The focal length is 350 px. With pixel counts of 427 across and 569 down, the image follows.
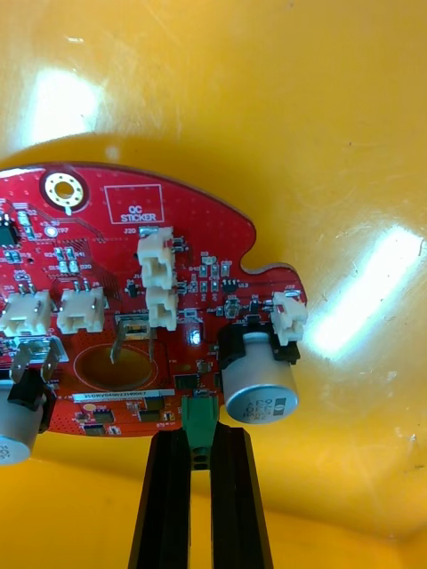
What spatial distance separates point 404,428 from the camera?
11.8 cm

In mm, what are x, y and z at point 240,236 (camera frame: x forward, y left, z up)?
(67, -7, 7)

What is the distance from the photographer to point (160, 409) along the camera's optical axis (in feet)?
0.315

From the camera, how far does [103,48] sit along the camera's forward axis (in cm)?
6.1

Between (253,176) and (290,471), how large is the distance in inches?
4.48

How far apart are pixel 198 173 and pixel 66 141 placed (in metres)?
0.027

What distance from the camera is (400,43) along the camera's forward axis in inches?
2.40

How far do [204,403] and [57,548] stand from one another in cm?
7.2

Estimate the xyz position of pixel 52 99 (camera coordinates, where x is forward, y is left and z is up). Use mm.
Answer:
(65, 29, 33)

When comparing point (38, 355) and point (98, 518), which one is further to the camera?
point (98, 518)

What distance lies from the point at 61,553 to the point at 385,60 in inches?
6.10

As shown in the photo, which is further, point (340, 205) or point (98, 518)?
point (98, 518)

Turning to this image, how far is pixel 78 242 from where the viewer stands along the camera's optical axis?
0.065m

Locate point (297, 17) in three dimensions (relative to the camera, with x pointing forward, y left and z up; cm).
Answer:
(5.9, -1.6, 4.4)

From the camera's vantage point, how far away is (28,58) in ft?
0.201

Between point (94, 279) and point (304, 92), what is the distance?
0.054 meters

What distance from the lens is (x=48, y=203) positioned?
2.37 inches

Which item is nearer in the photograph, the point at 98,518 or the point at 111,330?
the point at 111,330

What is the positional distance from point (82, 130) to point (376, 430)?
0.127 m

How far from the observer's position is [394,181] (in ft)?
0.242

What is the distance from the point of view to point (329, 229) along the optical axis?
79 millimetres
